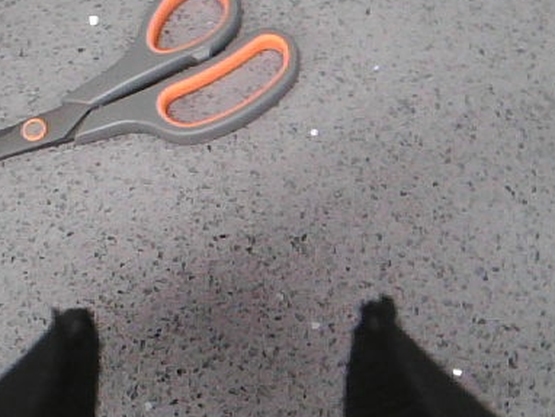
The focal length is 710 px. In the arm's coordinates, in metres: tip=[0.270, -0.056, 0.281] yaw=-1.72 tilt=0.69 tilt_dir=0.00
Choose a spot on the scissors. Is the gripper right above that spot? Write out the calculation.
Scissors: pixel (130, 99)
Spot straight below the gripper: (262, 387)
Gap right in the image ≈ -0.059 m
Gap up in the image ≈ 0.118 m
Image right, in the arm's axes = (cos(yaw), sin(yaw)) = (cos(-1.72), sin(-1.72)) = (-0.149, -0.989)
Image up, in the arm's axes = (-sin(yaw), cos(yaw)) = (0.989, -0.149)
Move = gap right × image right + gap up × image up = -0.059 × (-0.149, -0.989) + 0.118 × (0.989, -0.149) = (0.125, 0.041) m
Goal = tip + move = (0.270, -0.056) + (0.125, 0.041) = (0.395, -0.015) m
Length of the move = √(0.125² + 0.041²) = 0.132 m
Lined up (within 0.02 m)? 0.132 ≥ 0.02, so no
